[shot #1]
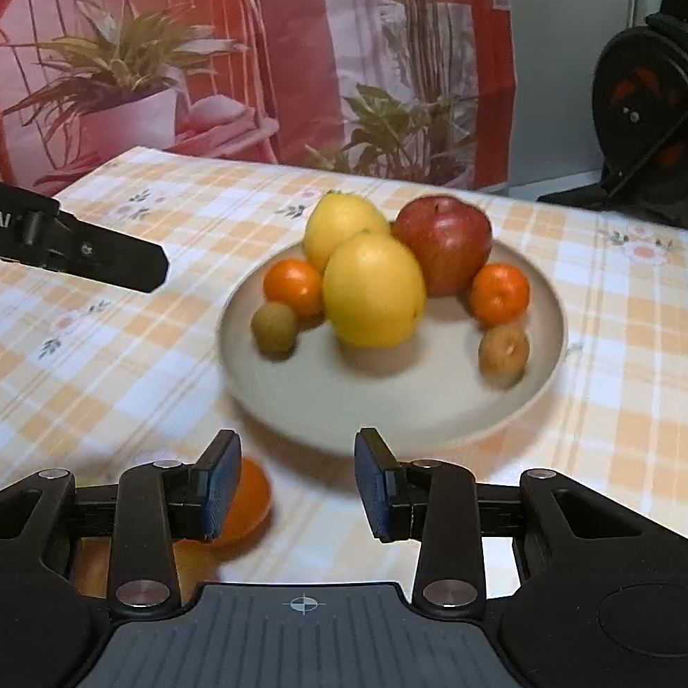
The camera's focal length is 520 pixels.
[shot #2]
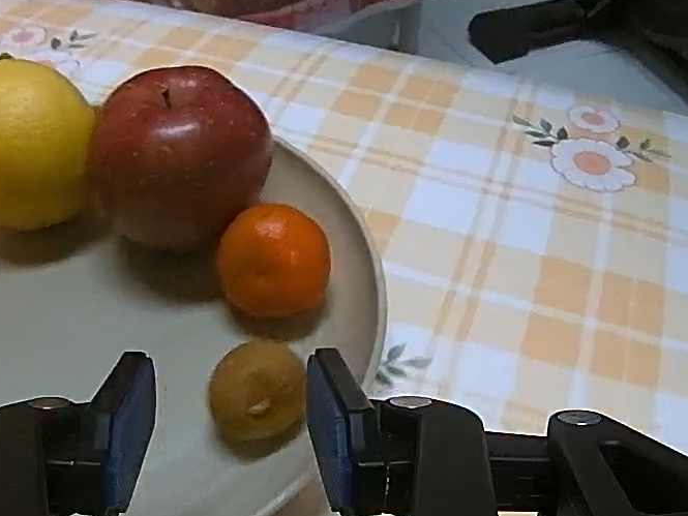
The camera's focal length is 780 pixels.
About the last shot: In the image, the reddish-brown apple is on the left.
